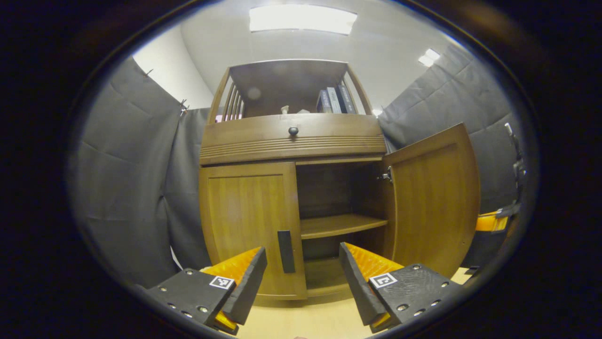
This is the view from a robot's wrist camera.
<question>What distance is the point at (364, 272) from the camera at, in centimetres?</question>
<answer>7.6</answer>
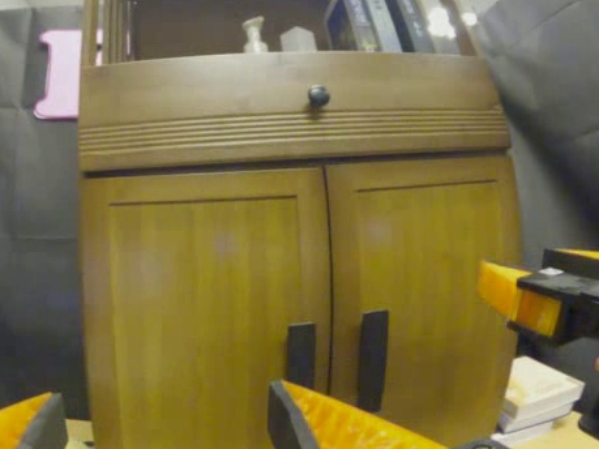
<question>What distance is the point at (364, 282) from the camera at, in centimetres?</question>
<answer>35.8</answer>
